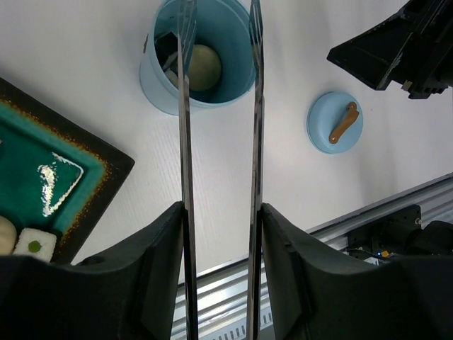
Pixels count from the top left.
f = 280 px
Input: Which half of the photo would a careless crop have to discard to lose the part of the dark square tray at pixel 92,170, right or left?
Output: left
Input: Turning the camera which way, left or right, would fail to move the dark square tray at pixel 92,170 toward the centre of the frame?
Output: right
